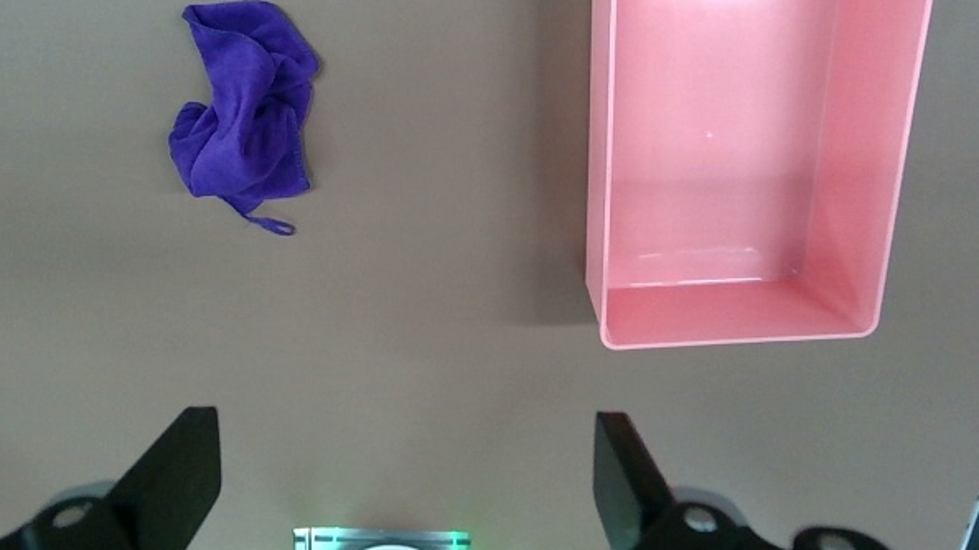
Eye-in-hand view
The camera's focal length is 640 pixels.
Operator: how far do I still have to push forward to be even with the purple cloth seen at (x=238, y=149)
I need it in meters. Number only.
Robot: 0.361
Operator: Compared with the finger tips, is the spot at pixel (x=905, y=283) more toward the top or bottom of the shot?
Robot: top
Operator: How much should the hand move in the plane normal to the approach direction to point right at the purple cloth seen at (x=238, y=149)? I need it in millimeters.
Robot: left 162 / up 53
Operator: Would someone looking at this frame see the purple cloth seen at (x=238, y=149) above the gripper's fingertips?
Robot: yes
